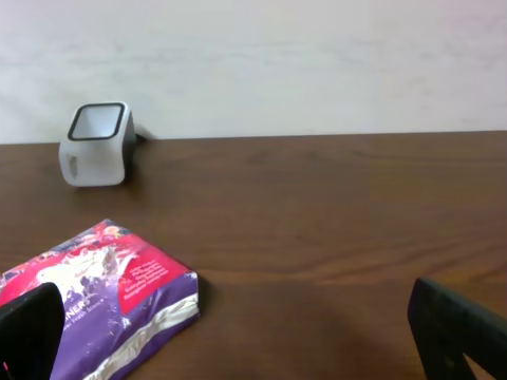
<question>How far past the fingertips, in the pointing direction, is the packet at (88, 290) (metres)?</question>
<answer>Roughly 0.110 metres</answer>
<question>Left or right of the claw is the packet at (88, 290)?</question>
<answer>Left</answer>
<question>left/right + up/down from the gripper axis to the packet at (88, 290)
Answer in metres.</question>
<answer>0.098 metres left, 0.089 metres down</answer>
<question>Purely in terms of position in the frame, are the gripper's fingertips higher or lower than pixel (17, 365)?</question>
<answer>Higher</answer>
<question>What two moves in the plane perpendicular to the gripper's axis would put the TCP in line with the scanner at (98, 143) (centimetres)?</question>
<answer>18.1 centimetres left, 6.4 centimetres down</answer>
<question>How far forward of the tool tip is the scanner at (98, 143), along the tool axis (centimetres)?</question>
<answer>Roughly 37.1 centimetres</answer>
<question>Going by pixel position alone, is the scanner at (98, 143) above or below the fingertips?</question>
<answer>Above</answer>
